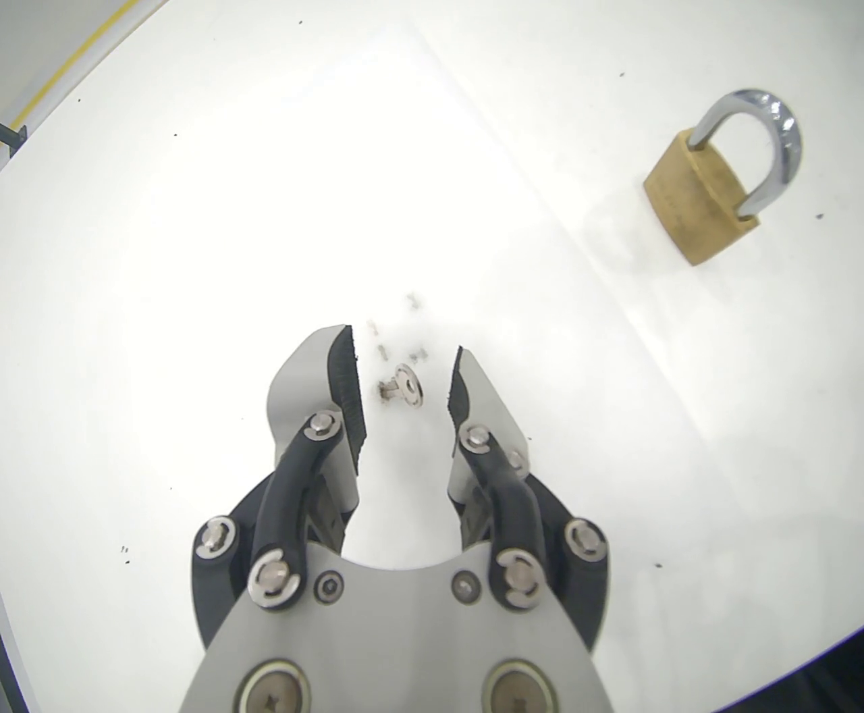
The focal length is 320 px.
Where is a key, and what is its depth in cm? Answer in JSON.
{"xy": [405, 386], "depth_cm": 15.3}
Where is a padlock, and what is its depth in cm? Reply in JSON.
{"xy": [701, 198], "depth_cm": 11.1}
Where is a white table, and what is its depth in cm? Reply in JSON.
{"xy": [201, 237], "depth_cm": 20.3}
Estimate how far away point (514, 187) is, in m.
0.160
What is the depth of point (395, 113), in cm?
18.2
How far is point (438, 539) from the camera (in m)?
0.148
